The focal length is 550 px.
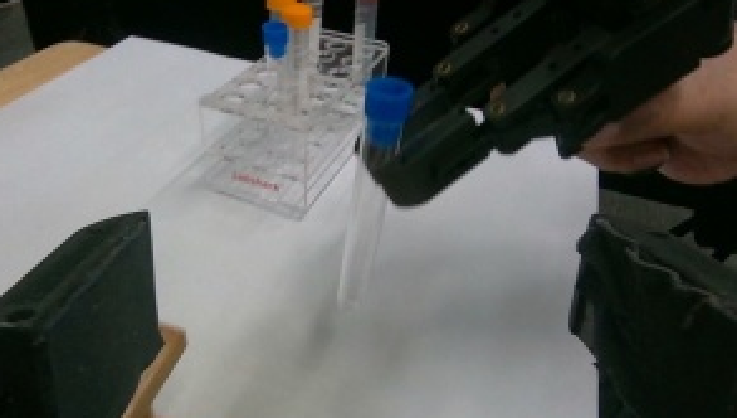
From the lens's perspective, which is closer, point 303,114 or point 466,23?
point 466,23

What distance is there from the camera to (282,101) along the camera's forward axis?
14.53 inches

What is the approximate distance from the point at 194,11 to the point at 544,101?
1.200 meters

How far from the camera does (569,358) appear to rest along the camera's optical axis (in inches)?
12.12

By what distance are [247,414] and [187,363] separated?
0.044 metres

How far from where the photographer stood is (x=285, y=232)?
365 mm

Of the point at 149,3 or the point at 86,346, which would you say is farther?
the point at 149,3

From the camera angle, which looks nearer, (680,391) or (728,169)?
(680,391)

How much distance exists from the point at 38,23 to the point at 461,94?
4.940 ft

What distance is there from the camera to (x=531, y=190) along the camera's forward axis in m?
0.436

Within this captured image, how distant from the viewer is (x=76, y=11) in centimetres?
136.7

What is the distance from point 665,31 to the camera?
0.601 feet

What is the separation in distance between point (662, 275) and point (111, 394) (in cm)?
7.9

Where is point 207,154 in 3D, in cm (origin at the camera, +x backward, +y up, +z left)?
(-42.9, 4.3, 13.0)

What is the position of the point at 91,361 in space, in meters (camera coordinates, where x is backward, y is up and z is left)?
(-0.069, -0.020, 0.037)

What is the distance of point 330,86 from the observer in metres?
0.396

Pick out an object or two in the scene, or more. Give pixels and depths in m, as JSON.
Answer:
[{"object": "tube", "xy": [365, 212], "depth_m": 0.218}]

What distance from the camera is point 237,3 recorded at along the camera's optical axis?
1139 millimetres
